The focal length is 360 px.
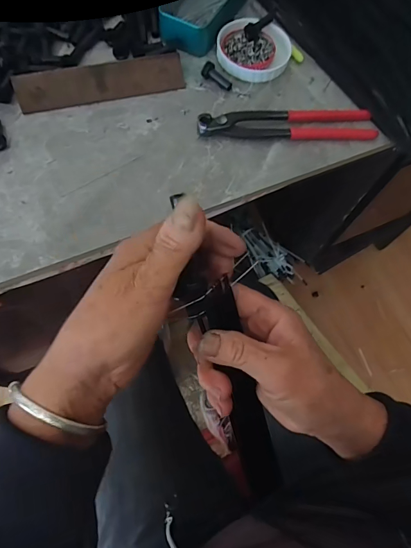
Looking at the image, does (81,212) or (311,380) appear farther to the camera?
(81,212)

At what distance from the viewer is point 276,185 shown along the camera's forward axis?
15.02 inches

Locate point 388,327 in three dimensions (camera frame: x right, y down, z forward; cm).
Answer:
(59.7, 17.5, 117.1)

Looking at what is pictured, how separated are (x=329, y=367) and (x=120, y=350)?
13.8 centimetres

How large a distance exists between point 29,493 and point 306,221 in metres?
0.955

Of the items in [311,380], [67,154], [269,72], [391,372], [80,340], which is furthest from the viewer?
[391,372]

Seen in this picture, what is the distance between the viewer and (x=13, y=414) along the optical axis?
0.191 meters

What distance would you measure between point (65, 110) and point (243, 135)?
20.2cm

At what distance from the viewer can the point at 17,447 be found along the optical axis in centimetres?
18.4

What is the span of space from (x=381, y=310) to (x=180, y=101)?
1031 mm

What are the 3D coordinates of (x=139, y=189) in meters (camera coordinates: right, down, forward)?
(-0.067, -0.086, 0.367)

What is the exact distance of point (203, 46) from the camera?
44.5 centimetres

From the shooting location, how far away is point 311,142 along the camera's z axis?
402 mm

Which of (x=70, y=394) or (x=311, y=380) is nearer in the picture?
(x=70, y=394)

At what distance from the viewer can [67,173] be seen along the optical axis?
1.210ft

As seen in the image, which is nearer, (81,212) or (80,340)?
(80,340)

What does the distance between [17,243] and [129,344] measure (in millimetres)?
208

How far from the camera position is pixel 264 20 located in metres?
0.453

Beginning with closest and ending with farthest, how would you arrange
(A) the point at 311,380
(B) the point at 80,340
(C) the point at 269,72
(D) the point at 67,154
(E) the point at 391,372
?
(B) the point at 80,340 < (A) the point at 311,380 < (D) the point at 67,154 < (C) the point at 269,72 < (E) the point at 391,372

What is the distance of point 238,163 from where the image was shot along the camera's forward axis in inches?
15.24

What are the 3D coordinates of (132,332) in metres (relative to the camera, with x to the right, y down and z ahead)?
(-0.039, 0.032, 0.194)

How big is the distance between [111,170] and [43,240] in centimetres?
10.0

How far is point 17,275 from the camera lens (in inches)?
12.82
